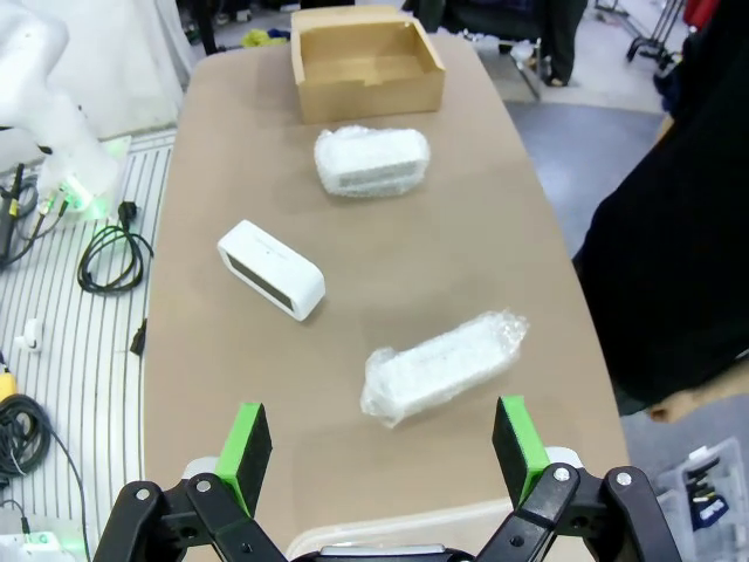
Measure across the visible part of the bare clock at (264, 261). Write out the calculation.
Real span: about 14.1 cm
Edges: (227, 234), (318, 302)
Span in pixels = sqrt((318 - 227)^2 + (302 - 234)^2) = 114 px
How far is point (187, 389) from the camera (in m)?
0.481
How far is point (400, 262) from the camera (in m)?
0.567
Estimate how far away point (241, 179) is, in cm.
62.6
